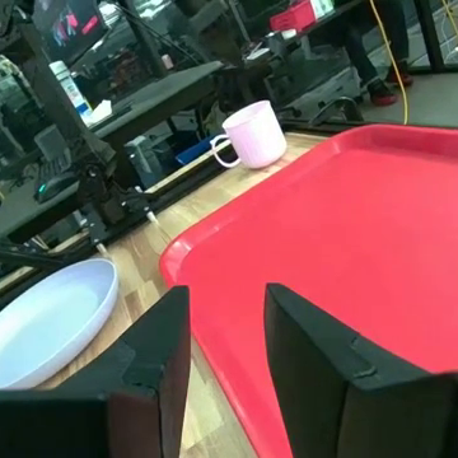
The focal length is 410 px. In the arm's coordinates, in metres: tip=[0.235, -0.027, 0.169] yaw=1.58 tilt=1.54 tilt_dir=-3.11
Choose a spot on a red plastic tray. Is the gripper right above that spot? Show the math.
Red plastic tray: pixel (416, 224)
Where the gripper would land: below the picture
Error right in the picture ~ 0.134 m
Error up in the picture ~ 0.263 m
Picture right, in the arm's axes = (cos(yaw), sin(yaw)) = (cos(1.58), sin(1.58)) = (-0.009, 1.000)
Picture up, in the arm's axes = (-sin(yaw), cos(yaw)) = (-1.000, -0.009)
Move = error right * picture right + error up * picture up = 0.134 * (-0.009, 1.000) + 0.263 * (-1.000, -0.009) = (-0.264, 0.132) m
Goal = tip + move = (0.235, -0.027) + (-0.264, 0.132) = (-0.029, 0.105) m
Distance to move = sqrt((-0.264)**2 + 0.132**2) = 0.295 m
Lined up (within 0.02 m)? 0.295 >= 0.02, so no
